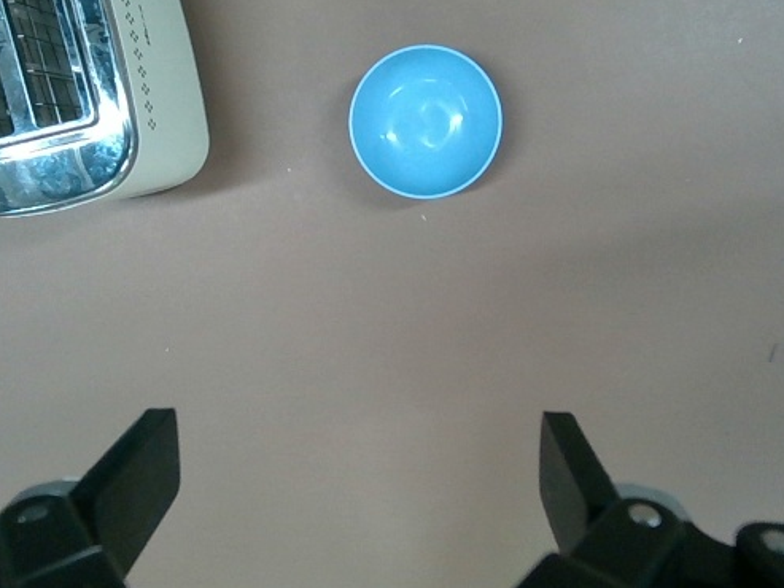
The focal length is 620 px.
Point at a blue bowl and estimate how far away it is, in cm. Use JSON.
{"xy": [426, 110], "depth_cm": 57.6}
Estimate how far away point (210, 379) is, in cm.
63.2
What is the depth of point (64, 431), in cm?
64.5
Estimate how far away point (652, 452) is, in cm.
61.8
